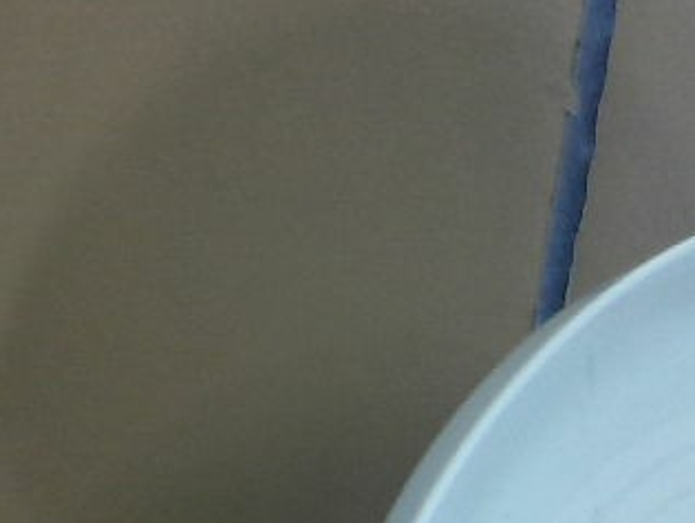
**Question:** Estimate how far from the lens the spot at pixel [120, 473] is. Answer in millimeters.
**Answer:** 192mm.

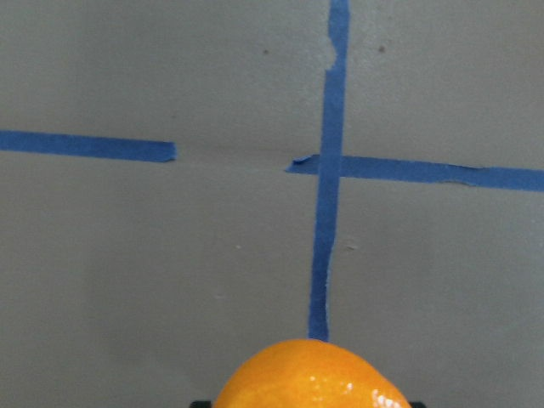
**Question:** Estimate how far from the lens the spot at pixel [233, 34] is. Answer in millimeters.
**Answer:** 191mm.

